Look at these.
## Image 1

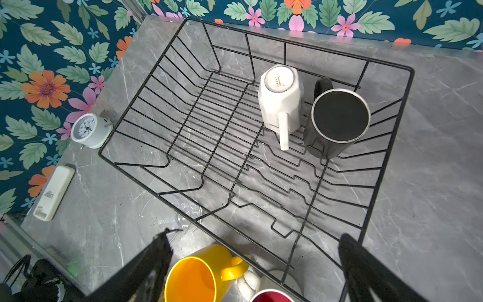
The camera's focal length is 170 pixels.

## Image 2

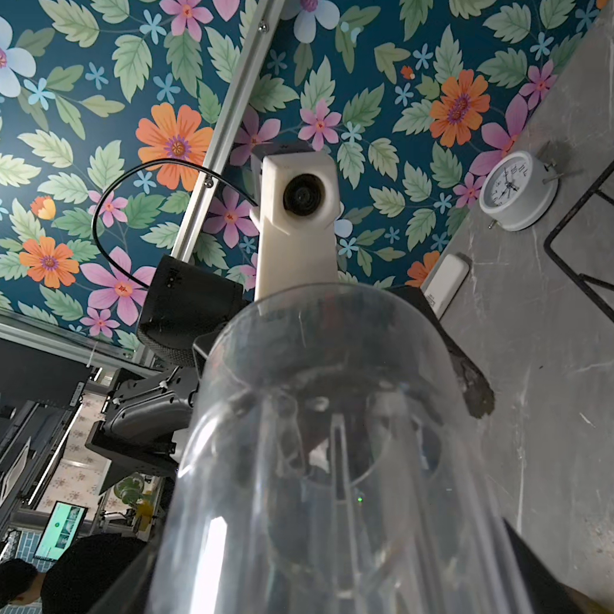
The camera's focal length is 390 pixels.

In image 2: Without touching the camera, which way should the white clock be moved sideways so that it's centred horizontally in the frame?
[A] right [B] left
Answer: [B]
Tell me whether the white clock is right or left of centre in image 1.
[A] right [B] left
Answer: [B]
